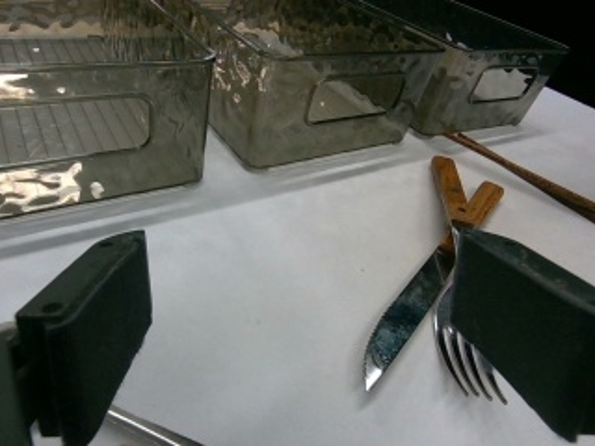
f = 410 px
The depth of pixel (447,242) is 0.233 meters.
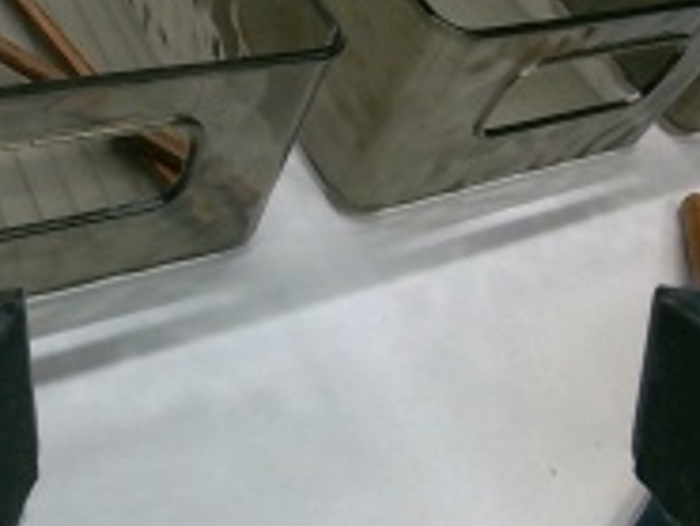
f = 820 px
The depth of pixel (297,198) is 0.264 meters.
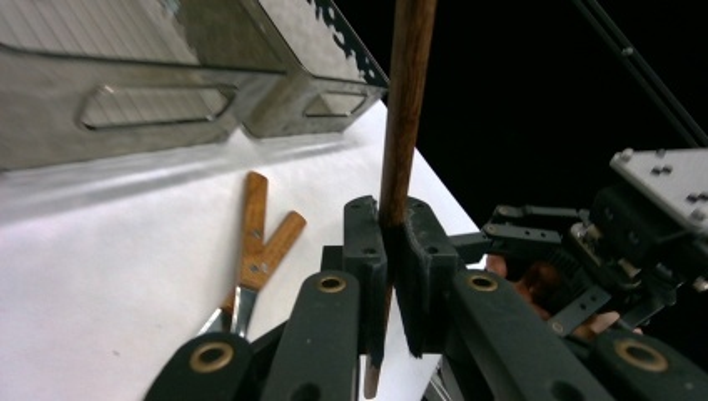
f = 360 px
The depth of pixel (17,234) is 0.155 meters.
